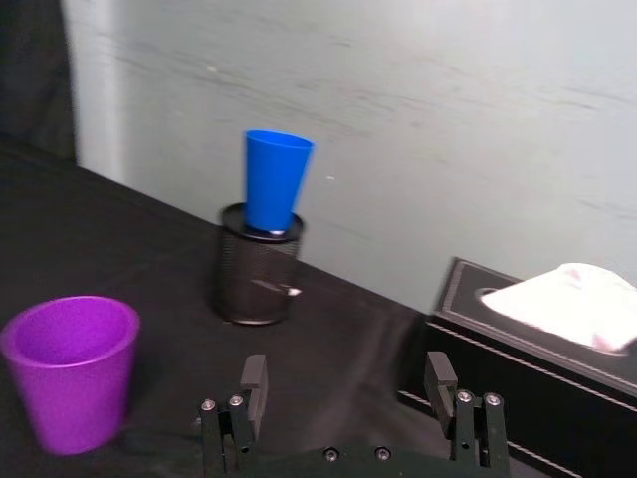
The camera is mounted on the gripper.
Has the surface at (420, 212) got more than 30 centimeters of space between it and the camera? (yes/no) yes
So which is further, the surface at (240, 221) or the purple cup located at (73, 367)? the surface at (240, 221)
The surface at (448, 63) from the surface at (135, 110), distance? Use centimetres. 74.4 centimeters
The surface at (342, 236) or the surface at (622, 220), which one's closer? the surface at (622, 220)
